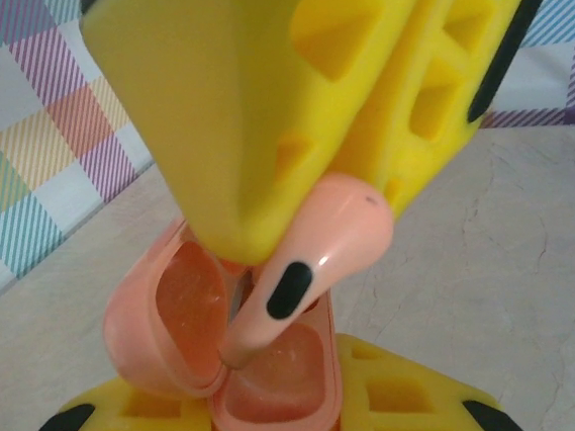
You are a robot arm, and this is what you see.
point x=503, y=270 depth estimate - 13.5 in
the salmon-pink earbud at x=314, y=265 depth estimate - 1.8 in
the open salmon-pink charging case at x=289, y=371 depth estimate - 2.8 in
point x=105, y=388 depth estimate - 2.6 in
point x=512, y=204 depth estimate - 15.9 in
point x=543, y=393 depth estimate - 10.2 in
